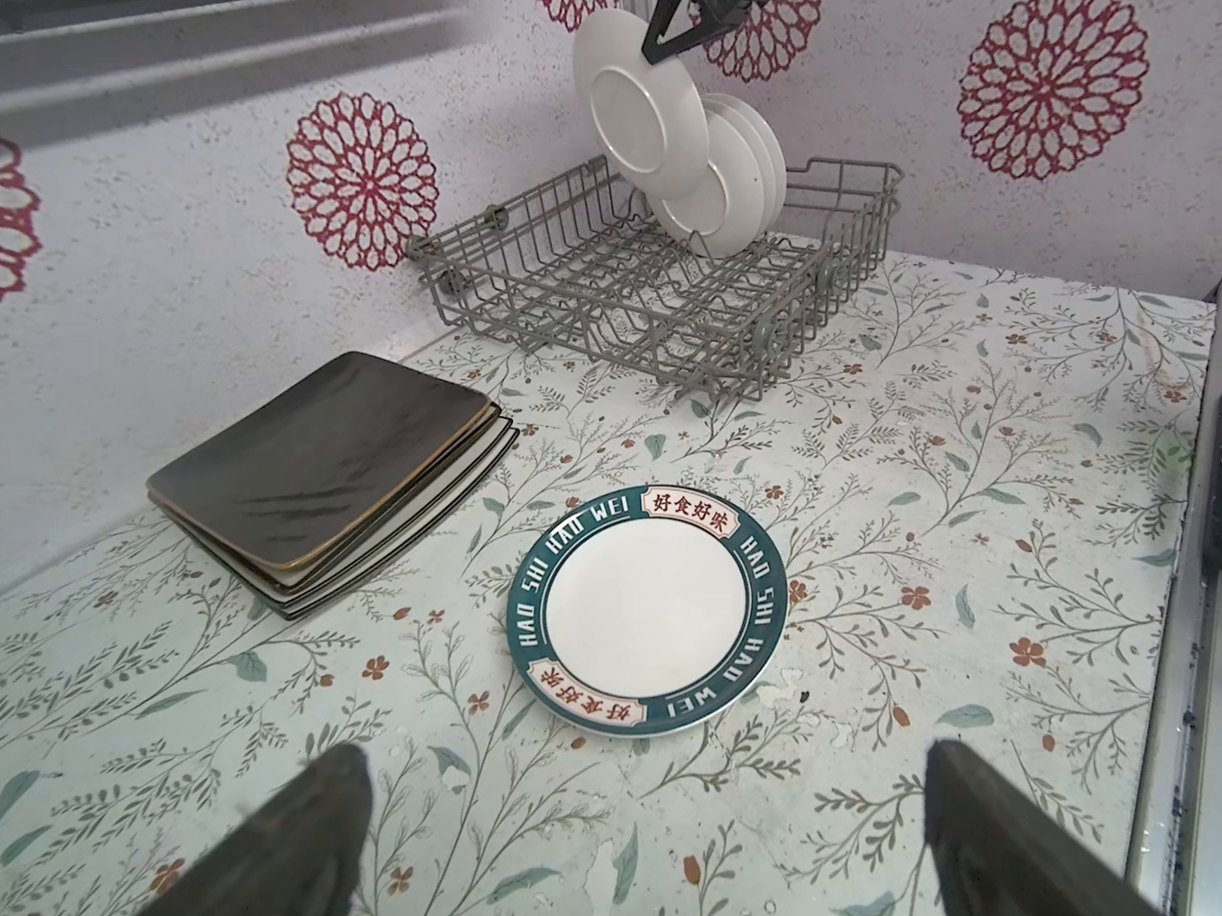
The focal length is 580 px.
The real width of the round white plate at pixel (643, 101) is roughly 10.4 cm.
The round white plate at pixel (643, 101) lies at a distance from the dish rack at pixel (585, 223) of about 36.3 cm.
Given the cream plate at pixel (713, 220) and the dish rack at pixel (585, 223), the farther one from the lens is the dish rack.
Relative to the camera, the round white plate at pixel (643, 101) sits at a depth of 55.0 cm.
